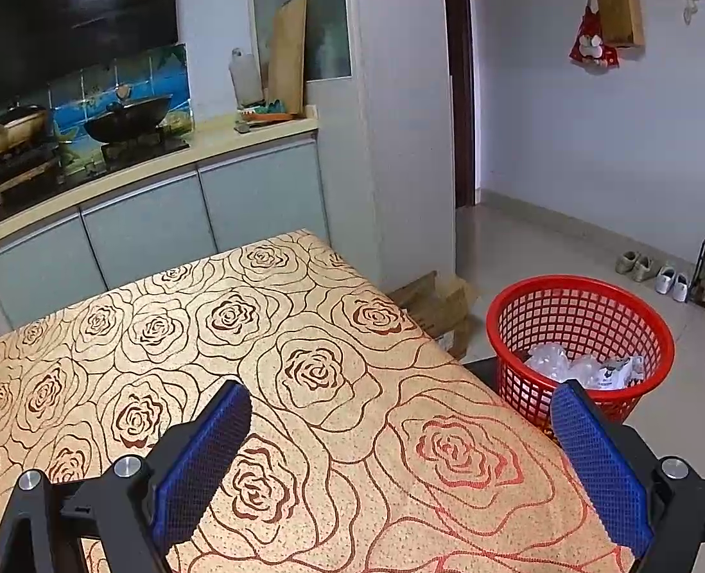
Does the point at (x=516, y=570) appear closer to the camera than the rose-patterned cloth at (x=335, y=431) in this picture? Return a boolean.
true

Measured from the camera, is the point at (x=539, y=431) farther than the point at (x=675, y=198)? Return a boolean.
false

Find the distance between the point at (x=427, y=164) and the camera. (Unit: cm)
109.9

